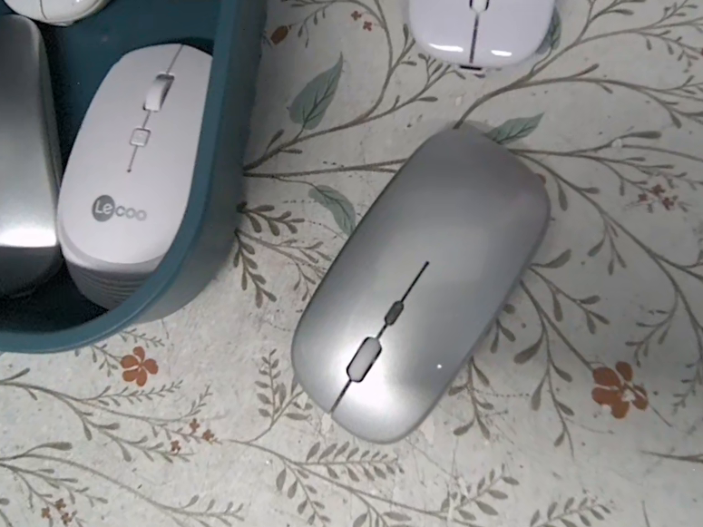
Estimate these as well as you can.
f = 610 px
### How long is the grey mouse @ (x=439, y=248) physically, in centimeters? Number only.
10.9

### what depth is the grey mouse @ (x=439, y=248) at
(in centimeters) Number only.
21.0

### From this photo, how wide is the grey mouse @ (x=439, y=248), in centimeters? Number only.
5.6

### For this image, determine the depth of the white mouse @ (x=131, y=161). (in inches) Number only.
8.6

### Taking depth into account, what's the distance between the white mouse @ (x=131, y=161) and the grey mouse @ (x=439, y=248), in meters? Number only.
0.114

